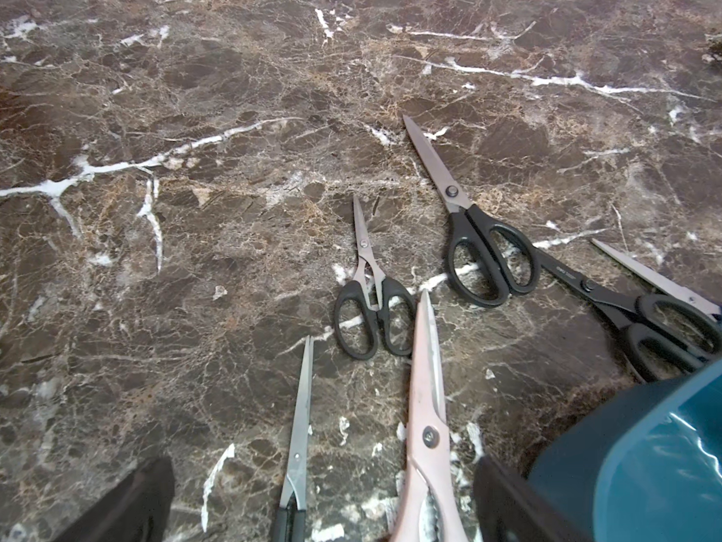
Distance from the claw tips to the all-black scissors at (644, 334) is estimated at 26.8 centimetres.
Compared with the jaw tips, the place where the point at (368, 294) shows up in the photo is higher.
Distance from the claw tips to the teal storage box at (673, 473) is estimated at 26.0 centimetres.
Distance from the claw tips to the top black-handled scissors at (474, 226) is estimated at 21.4 centimetres.
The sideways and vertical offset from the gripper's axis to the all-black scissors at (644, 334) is 22.9 centimetres right and 4.5 centimetres down.
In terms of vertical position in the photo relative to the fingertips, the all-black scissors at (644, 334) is further up.
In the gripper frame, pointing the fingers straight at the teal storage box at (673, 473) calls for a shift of 22.5 centimetres right and 10.6 centimetres down.
